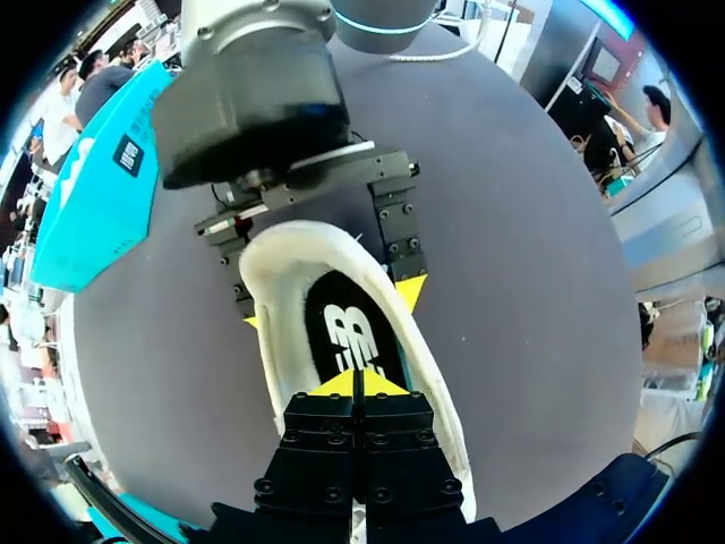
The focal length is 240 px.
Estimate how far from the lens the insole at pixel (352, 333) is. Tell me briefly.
Roughly 148 millimeters from the viewpoint.
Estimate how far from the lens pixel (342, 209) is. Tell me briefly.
Roughly 210 millimeters from the viewpoint.
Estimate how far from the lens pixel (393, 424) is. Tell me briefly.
Roughly 70 millimeters from the viewpoint.
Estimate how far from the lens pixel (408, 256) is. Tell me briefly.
Roughly 133 millimeters from the viewpoint.
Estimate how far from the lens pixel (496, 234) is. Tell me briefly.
Roughly 199 millimeters from the viewpoint.
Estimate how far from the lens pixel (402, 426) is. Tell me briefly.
Roughly 69 millimeters from the viewpoint.
